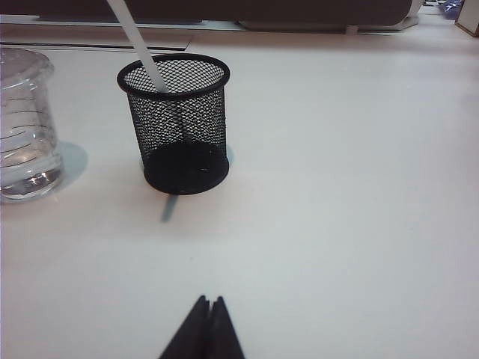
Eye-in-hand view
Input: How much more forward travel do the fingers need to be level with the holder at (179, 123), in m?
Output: 0.193m along the approach axis.
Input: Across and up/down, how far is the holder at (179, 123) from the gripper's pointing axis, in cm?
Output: Shift 4.7cm left and 2.4cm down.
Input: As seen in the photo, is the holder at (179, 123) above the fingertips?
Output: Yes.
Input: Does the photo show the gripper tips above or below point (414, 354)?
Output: The gripper tips appear above point (414, 354) in the photo.
